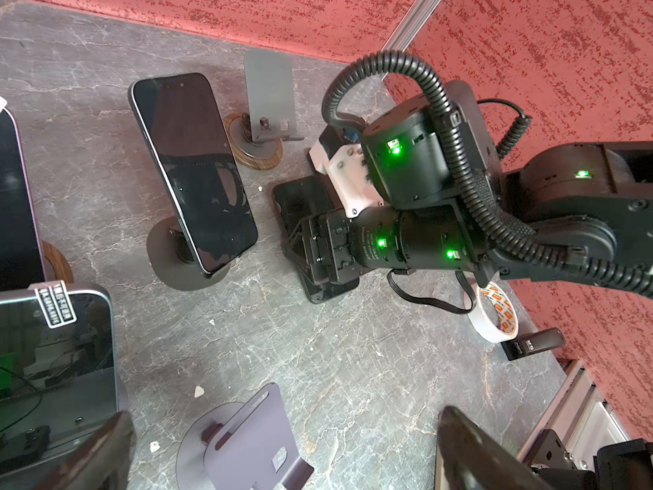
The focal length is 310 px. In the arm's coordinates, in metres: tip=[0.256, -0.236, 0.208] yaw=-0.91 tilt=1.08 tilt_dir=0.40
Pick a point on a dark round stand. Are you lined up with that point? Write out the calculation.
Dark round stand: at (170, 263)
Going straight down, the gripper lands at: (209, 441)
Error right in the picture ≈ -0.031 m
Error up in the picture ≈ 0.149 m
Picture right, in the arm's axes = (cos(yaw), sin(yaw)) = (cos(-0.91), sin(-0.91)) = (0.614, -0.790)
Picture up, in the arm's axes = (-sin(yaw), cos(yaw)) = (0.790, 0.614)
Move = error right × picture right + error up × picture up = -0.031 × (0.614, -0.790) + 0.149 × (0.790, 0.614) = (0.099, 0.116) m
Goal = tip + move = (0.256, -0.236) + (0.099, 0.116) = (0.355, -0.120) m
Distance to move = √(0.099² + 0.116²) = 0.153 m
Lined up (within 0.02 m)? 0.153 ≥ 0.02, so no
